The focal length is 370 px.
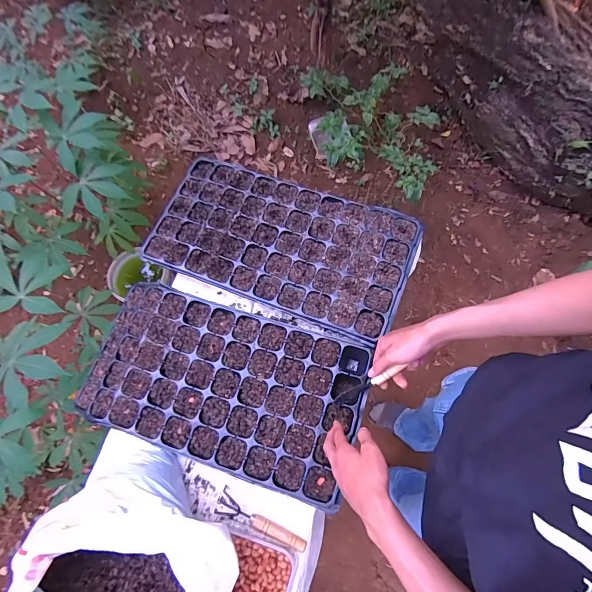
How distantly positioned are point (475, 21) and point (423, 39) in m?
0.24

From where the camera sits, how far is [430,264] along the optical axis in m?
1.63

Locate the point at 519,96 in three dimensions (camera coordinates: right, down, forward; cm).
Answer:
(97.2, -86.7, 157.1)

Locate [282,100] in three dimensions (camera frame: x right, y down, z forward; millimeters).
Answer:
(-63, -940, 1782)

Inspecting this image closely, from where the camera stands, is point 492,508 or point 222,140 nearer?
point 492,508

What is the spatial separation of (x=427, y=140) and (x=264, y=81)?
0.86 metres

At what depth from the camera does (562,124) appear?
58.12 inches

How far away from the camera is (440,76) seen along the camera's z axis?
1761 mm

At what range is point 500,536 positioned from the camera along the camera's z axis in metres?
0.34

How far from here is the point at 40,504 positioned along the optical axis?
1.28 metres

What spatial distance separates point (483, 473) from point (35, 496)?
1501 millimetres

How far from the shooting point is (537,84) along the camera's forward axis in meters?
1.51

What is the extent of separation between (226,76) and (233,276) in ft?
5.11

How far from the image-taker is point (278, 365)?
0.66 metres

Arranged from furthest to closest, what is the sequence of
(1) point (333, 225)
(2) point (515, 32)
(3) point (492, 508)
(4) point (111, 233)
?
(2) point (515, 32)
(4) point (111, 233)
(1) point (333, 225)
(3) point (492, 508)

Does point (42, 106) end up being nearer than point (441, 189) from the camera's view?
Yes

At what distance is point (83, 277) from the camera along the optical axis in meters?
1.55

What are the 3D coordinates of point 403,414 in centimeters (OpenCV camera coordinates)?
(38.6, 42.5, 130.8)

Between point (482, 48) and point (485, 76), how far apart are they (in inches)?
4.35

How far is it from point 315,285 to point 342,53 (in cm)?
168.9

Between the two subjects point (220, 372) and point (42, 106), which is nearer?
point (220, 372)

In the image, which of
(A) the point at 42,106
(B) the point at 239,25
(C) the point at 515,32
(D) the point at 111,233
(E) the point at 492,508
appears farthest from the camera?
(B) the point at 239,25

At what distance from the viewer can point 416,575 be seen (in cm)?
36.8
